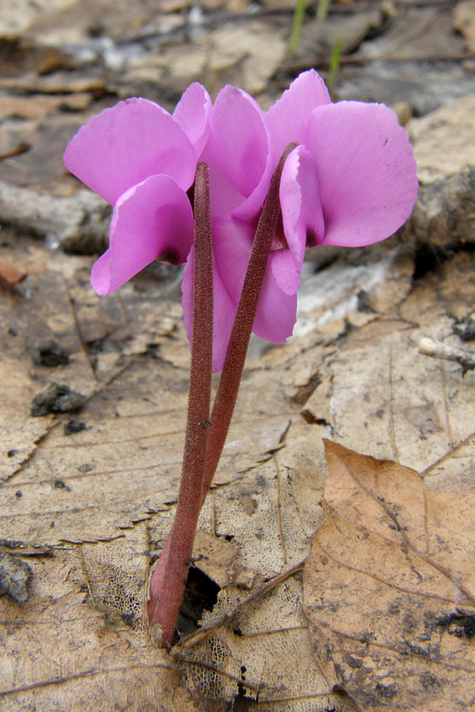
Is the distance from the camera to the spot at column 465, row 373 greater than the distance to the flower stem at column 195, row 428? (Y/N)
Y
How far away does the ground debris at column 56, row 400 sit from the point where this was shot? [cm] Number only.
12.4
What distance is there between the small twig at column 230, row 616 and the spot at column 340, row 535? [cm] Number only.
1.5
the depth at the small twig at column 230, row 616? [cm] Number only.
9.6
